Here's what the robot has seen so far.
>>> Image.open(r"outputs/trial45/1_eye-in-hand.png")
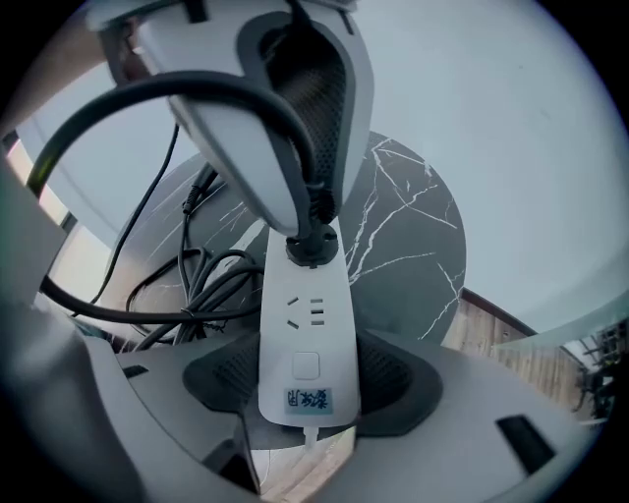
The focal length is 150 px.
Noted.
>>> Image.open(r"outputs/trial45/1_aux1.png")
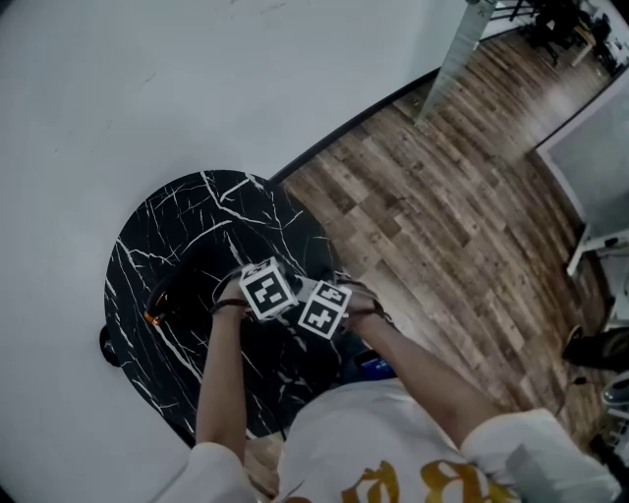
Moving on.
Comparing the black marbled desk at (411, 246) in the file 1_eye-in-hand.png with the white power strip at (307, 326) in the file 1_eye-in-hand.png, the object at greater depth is the black marbled desk.
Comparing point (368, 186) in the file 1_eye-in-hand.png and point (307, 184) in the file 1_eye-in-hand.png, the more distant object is point (368, 186) in the file 1_eye-in-hand.png.
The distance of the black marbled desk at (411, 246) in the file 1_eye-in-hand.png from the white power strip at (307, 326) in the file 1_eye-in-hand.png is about 5.3 inches.
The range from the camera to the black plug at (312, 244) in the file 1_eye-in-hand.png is 3.5 inches.
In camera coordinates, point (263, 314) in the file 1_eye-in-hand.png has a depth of 2.9 inches.
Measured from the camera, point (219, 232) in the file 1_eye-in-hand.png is 6.6 inches away.
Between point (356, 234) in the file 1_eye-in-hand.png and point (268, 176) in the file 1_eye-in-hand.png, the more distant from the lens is point (356, 234) in the file 1_eye-in-hand.png.
